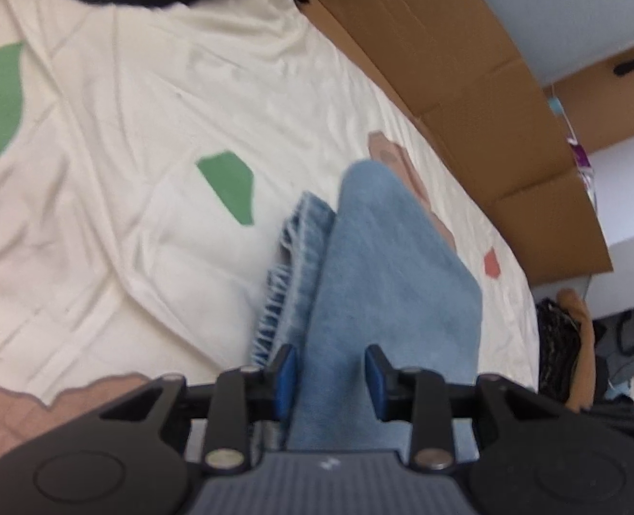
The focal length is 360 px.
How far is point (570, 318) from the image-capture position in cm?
52.9

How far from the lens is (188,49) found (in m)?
0.224

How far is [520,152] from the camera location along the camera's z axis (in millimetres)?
513

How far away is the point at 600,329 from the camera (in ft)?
2.682

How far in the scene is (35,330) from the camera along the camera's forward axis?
126 millimetres

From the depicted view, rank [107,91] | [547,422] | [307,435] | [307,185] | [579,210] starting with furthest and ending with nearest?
[579,210] → [307,185] → [107,91] → [307,435] → [547,422]

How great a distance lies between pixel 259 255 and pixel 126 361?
11.3 centimetres

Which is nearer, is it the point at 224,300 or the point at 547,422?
the point at 547,422

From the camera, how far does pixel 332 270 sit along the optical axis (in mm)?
168

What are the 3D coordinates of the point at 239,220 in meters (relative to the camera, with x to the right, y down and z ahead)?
(-0.052, -0.025, 0.231)

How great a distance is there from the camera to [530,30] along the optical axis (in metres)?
0.407

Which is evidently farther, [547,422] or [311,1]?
[311,1]

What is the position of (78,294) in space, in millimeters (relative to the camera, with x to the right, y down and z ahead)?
(-122, 18, 147)

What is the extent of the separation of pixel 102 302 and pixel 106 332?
16mm

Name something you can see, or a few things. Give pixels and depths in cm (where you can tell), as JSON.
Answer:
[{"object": "flattened cardboard box", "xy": [454, 90], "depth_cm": 50.4}, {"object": "frayed hem", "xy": [290, 268]}, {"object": "jeans", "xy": [381, 278], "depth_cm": 19.1}]

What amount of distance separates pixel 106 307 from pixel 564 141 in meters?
0.650

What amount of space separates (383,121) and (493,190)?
0.290 m

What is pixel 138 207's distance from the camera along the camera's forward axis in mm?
183
